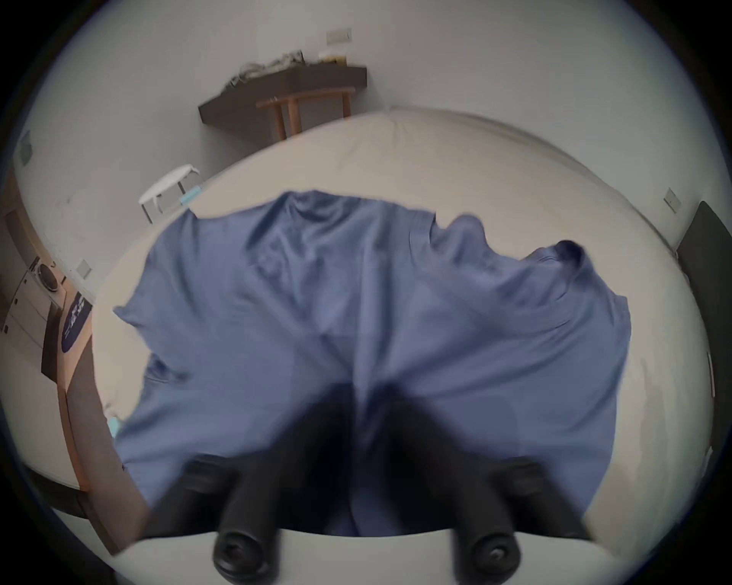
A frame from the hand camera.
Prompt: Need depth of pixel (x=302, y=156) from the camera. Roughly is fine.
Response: That's 14 in.

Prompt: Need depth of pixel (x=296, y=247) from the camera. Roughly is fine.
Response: That's 7 in.

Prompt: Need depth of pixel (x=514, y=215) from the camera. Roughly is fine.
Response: That's 9 in.

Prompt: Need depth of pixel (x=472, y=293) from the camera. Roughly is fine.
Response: That's 5 in.

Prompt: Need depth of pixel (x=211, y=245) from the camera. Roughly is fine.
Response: That's 7 in.

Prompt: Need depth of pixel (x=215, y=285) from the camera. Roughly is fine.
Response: That's 6 in.

